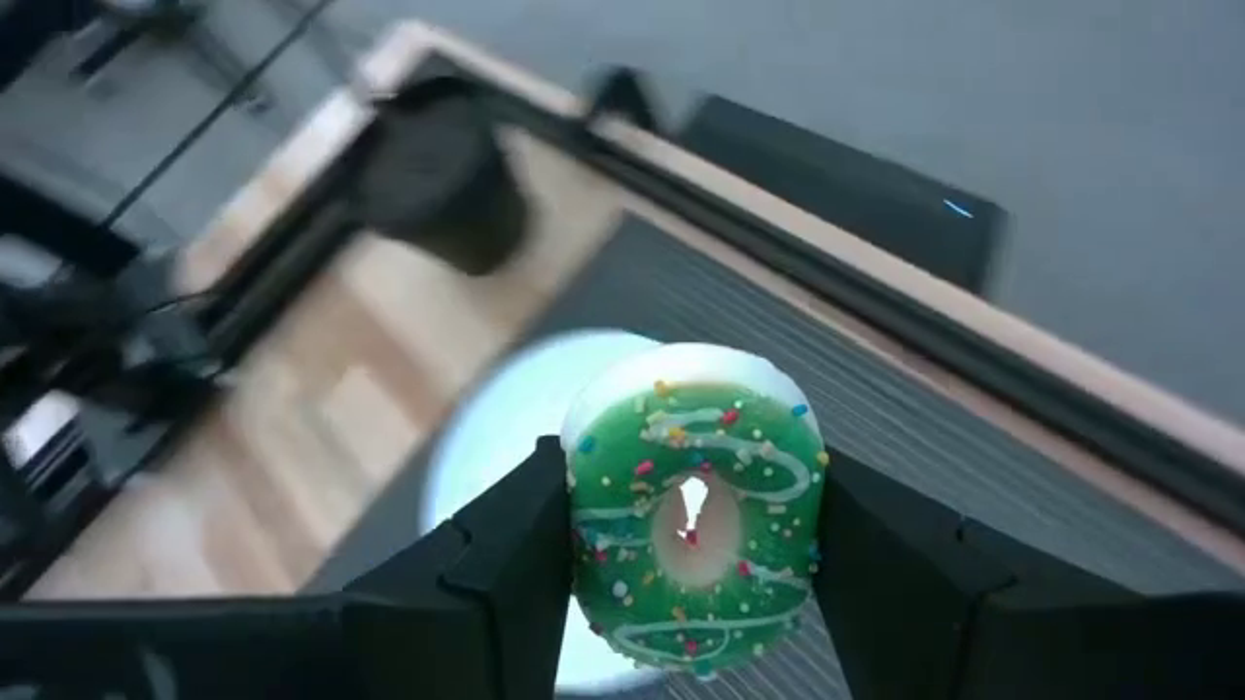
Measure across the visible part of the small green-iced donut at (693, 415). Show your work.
Actual size: about 3.6 cm
Opposite edges: (573, 519), (819, 500)
Size in pixels = sqrt((819 - 573)^2 + (519 - 500)^2) = 247 px
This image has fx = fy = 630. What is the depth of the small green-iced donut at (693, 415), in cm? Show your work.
Distance from the camera = focal length * actual size / size in pixels = 630 * 3.6 / 247 = 9.2 cm
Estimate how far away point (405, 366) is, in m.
0.455
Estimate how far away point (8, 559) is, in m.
0.479
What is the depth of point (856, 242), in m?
0.366
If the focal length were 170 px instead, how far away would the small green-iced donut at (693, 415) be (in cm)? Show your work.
Distance from the camera = focal length * actual size / size in pixels = 170 * 3.6 / 247 = 2.5 cm
